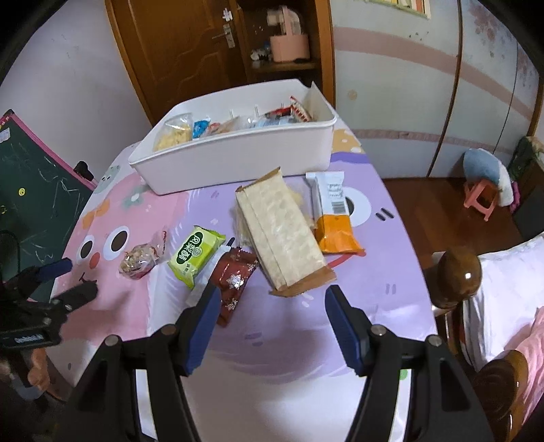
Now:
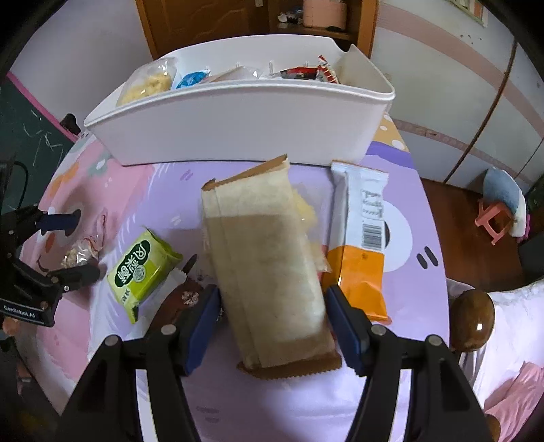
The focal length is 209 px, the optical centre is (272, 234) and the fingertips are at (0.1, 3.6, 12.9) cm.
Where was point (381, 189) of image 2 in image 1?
[341, 181]
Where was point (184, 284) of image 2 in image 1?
[229, 251]
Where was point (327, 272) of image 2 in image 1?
[317, 229]
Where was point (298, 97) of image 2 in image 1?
[278, 135]
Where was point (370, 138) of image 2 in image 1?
[328, 152]
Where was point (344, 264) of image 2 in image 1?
[325, 225]
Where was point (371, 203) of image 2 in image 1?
[334, 190]
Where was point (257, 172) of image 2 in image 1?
[266, 178]
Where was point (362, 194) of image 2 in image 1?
[328, 186]
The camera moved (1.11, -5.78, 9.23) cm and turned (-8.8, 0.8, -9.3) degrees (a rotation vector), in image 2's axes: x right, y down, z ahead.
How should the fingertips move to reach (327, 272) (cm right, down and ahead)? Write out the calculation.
Same point in image 1: (317, 229)
Lens distortion: small
Without the rotation = (317, 229) rotated by (8.8, -0.8, 9.3) degrees = (317, 204)
Shift in y = 204 - 272 = -68 px
Pixels from centre = 204 - 234 = -30 px
Depth = (focal length * move down - pixels from centre * move ahead) / shift = (209 * (-5.78) - (-30) * 9.23) / (-68) = (-1208.02 - (-276.9)) / (-68) = -931.12 / (-68) = 13.7 cm
Right of the camera = (x - centre x) * depth / focal length = (327 - 272) * 13.7 / 209 = 3.6 cm
Down from the camera = (y - centre y) * depth / focal length = (272 - 234) * 13.7 / 209 = 2.5 cm
Offset = (right, down, depth) - fingertips = (3.6, 2.5, 13.7) - (0.1, 3.6, 12.9) = (3.5, -1.1, 0.8) cm
Between the fingers? maybe
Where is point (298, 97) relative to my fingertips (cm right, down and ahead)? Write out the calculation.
Same point in image 1: (278, 135)
Lens distortion: too large to triangulate
Depth ~ 11.9 cm
Right of the camera ~ 1.8 cm
Down from the camera ~ -9.3 cm
Offset = (right, down, depth) - fingertips = (1.8, -9.3, 11.9) - (0.1, 3.6, 12.9) = (1.7, -12.9, -1.0) cm
Between the fingers? no
